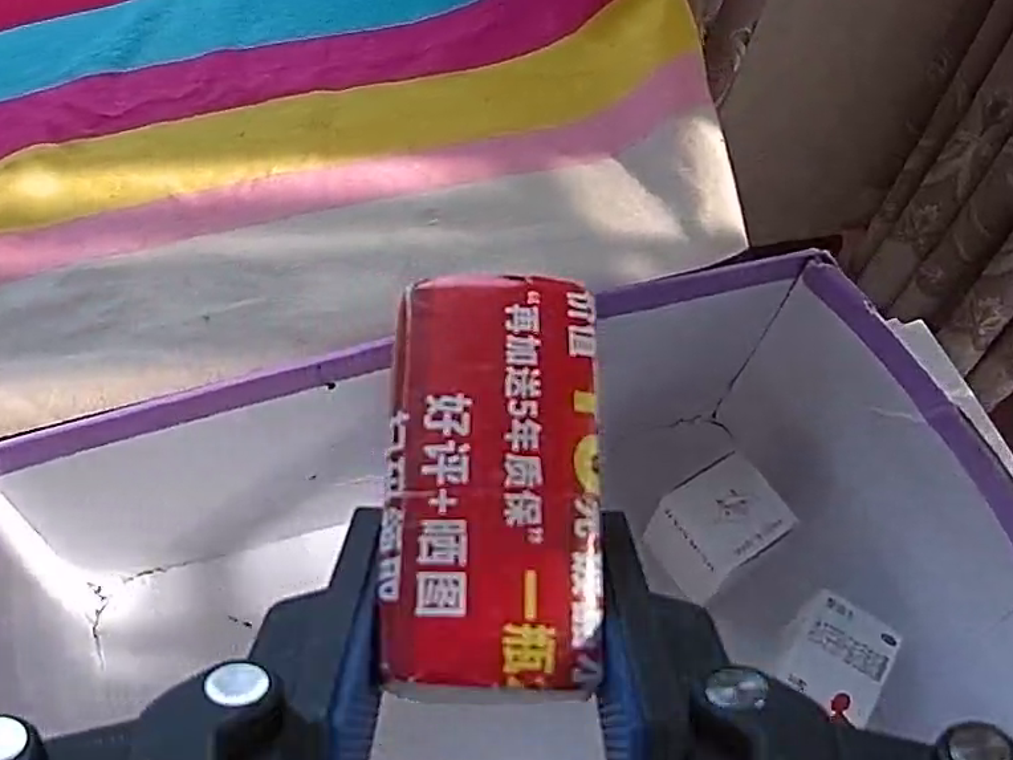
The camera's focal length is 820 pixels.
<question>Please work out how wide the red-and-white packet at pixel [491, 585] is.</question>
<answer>~2.6 cm</answer>
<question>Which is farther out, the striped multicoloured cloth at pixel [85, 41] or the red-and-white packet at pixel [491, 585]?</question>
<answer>the striped multicoloured cloth</answer>
